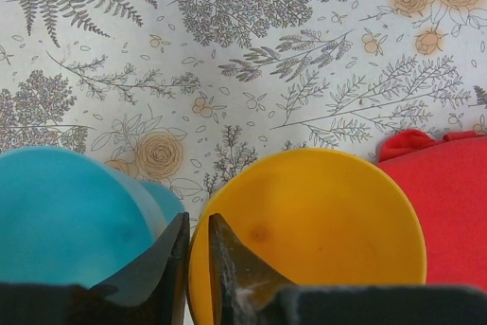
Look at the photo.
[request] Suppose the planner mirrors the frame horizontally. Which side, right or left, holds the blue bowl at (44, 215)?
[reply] right
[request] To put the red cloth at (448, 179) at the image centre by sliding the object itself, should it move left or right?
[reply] left
